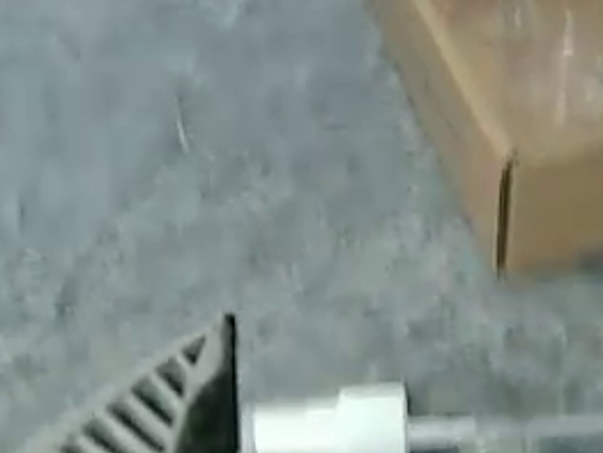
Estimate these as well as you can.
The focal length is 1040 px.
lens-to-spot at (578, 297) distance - 0.26 m
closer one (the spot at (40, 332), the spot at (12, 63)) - The spot at (40, 332)
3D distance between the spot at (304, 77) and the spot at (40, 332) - 0.11 m
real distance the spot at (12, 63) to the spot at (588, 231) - 0.19 m
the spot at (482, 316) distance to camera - 0.26 m
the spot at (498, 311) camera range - 0.26 m
